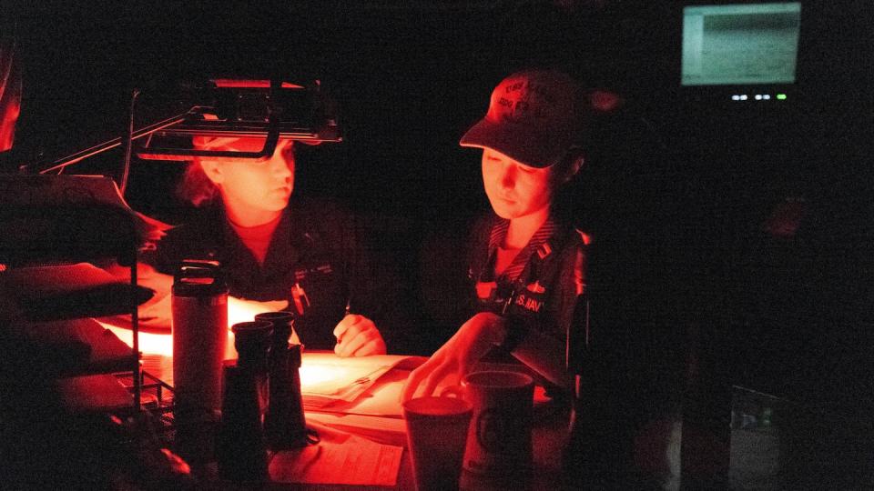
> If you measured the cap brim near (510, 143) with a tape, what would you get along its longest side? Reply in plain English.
End to end, the cap brim near (510, 143) spans about 0.19m.
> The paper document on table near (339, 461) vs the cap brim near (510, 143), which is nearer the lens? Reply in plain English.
When the paper document on table near (339, 461) and the cap brim near (510, 143) are compared by distance to the camera, the closer is the paper document on table.
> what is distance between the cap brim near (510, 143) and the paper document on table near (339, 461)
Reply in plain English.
Taking depth into account, the cap brim near (510, 143) and the paper document on table near (339, 461) are 0.80m apart.
